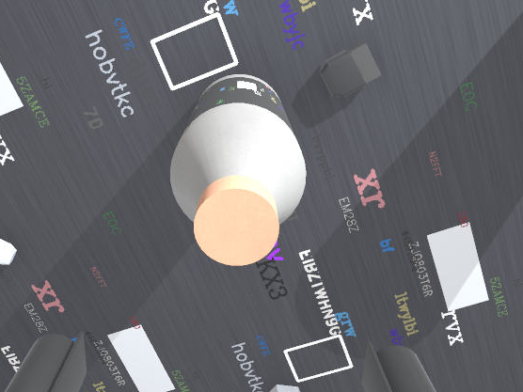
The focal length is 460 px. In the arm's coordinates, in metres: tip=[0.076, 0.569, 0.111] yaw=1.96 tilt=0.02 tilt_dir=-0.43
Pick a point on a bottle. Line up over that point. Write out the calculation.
Bottle: at (238, 158)
Going straight down, the gripper lands at: (229, 250)
Gap right in the picture ≈ 0.002 m
Gap up in the picture ≈ 0.026 m
Picture right, in the arm's axes = (cos(yaw), sin(yaw)) = (cos(1.96), sin(1.96)) = (-0.379, 0.925)
Picture up, in the arm's axes = (-sin(yaw), cos(yaw)) = (-0.925, -0.379)
Move = gap right × picture right + gap up × picture up = 0.002 × (-0.379, 0.925) + 0.026 × (-0.925, -0.379) = (-0.025, -0.008) m
Goal = tip + move = (0.076, 0.569) + (-0.025, -0.008) = (0.051, 0.561) m
Distance to move = √((-0.025)² + (-0.008)²) = 0.026 m
Already lined up (within 0.02 m)? 0.026 ≥ 0.02, so no
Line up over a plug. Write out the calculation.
Plug: at (349, 70)
Going straight down, the gripper lands at: (229, 250)
Gap right in the picture ≈ 0.072 m
Gap up in the picture ≈ 0.045 m
Picture right, in the arm's axes = (cos(yaw), sin(yaw)) = (cos(1.96), sin(1.96)) = (-0.379, 0.925)
Picture up, in the arm's axes = (-sin(yaw), cos(yaw)) = (-0.925, -0.379)
Move = gap right × picture right + gap up × picture up = 0.072 × (-0.379, 0.925) + 0.045 × (-0.925, -0.379) = (-0.069, 0.050) m
Goal = tip + move = (0.076, 0.569) + (-0.069, 0.050) = (0.007, 0.619) m
Distance to move = √((-0.069)² + 0.050²) = 0.085 m
Already lined up (within 0.02 m)? 0.085 ≥ 0.02, so no
